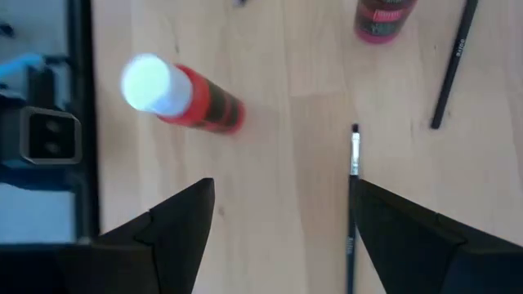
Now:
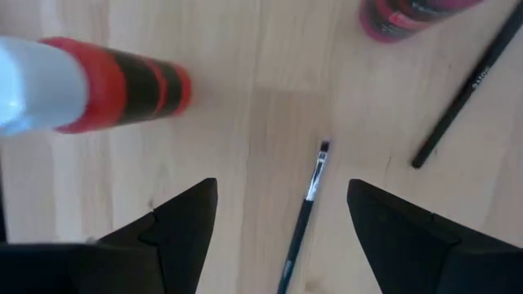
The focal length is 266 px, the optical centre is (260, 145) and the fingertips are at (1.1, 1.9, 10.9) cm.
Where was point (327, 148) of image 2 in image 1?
[357, 129]
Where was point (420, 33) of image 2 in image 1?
[403, 28]
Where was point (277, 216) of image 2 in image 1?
[329, 196]
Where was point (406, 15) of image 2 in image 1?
[384, 9]
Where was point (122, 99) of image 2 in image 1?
[207, 104]
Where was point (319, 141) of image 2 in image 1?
[349, 127]
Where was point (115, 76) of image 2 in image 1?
[206, 90]
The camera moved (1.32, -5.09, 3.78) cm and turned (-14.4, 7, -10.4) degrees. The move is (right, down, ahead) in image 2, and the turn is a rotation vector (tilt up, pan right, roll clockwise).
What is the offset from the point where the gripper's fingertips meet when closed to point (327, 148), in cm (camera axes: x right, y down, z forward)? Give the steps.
Match in image 1: (357, 129)
Lens distortion: small
Corrected for the turn = (357, 129) rotated by (14.4, -7, 10.4) degrees = (332, 77)
Shift in y = 77 − 148 = -71 px
Pixels from centre = 77 − 145 = -68 px
Depth = (focal length × move down − pixels from centre × move ahead) ÷ shift = (266 × (-5.09) − (-68) × 3.78) ÷ (-71) = (-1353.94 − (-257.04)) ÷ (-71) = -1096.9 ÷ (-71) = 15.4 cm
Right of the camera = (x − centre x) × depth ÷ focal length = (327 − 260) × 15.4 ÷ 266 = 3.9 cm
Down from the camera = (y − centre y) × depth ÷ focal length = (148 − 145) × 15.4 ÷ 266 = 0.2 cm
From the fingertips = (right, down, depth) − fingertips = (3.9, 0.2, 15.4) − (1.1, 1.9, 10.9) = (2.8, -1.7, 4.5) cm
Between the fingers? no
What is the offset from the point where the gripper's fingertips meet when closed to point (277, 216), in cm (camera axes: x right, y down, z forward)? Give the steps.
Match in image 1: (329, 196)
Lens distortion: small
Corrected for the turn = (329, 196) rotated by (14.4, -7, 10.4) degrees = (290, 137)
Shift in y = 137 − 216 = -79 px
Pixels from centre = 137 − 145 = -8 px
Depth = (focal length × move down − pixels from centre × move ahead) ÷ shift = (266 × (-5.09) − (-8) × 3.78) ÷ (-79) = (-1353.94 − (-30.24)) ÷ (-79) = -1323.7 ÷ (-79) = 16.8 cm
Right of the camera = (x − centre x) × depth ÷ focal length = (277 − 260) × 16.8 ÷ 266 = 1.1 cm
Down from the camera = (y − centre y) × depth ÷ focal length = (216 − 145) × 16.8 ÷ 266 = 4.5 cm
From the fingertips = (right, down, depth) − fingertips = (1.1, 4.5, 16.8) − (1.1, 1.9, 10.9) = (0.0, 2.6, 5.9) cm
Between the fingers? no
